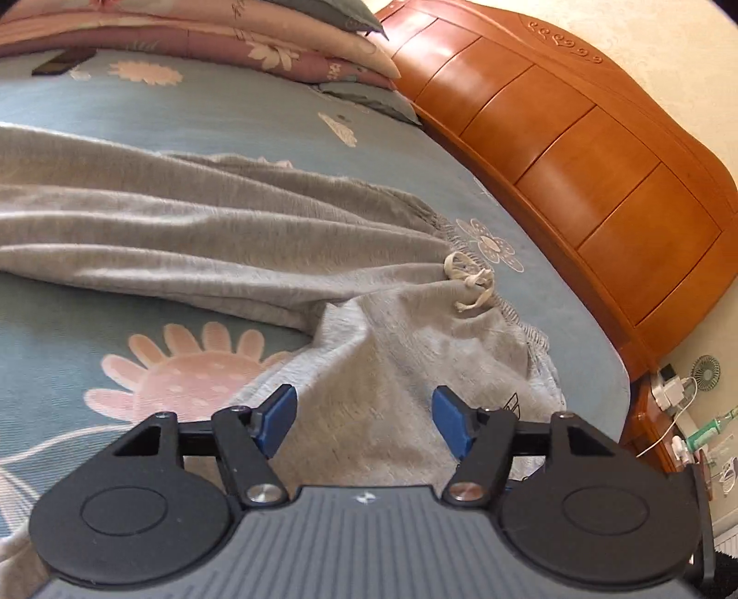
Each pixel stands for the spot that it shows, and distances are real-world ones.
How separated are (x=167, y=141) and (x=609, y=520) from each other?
44.3 cm

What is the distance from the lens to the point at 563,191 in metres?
0.783

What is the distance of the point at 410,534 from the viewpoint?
0.048 m

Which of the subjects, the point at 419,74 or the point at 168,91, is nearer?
the point at 168,91

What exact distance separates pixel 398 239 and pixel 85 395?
1.039 feet

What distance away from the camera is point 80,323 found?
15.6 centimetres

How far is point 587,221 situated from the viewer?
0.744 metres

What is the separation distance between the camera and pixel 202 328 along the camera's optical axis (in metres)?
0.211

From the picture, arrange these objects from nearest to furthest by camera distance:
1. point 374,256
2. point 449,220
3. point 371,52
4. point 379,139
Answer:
point 374,256, point 449,220, point 379,139, point 371,52

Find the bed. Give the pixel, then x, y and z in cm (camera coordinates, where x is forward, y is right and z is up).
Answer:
(85, 326), at (15.8, -17.0, -0.9)

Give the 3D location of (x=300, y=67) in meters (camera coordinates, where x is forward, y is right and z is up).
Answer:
(0.737, -0.173, 0.649)

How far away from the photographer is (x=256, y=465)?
7.0 cm

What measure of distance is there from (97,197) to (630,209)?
3.347 ft

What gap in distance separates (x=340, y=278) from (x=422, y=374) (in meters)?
0.106

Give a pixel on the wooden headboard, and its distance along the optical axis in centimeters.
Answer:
[577, 152], 74.5 centimeters

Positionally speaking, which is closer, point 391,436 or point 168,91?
point 391,436

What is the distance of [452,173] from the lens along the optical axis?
2.727 feet

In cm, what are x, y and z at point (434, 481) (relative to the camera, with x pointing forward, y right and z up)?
(21.5, 4.8, -11.7)

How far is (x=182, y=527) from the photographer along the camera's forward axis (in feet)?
0.152
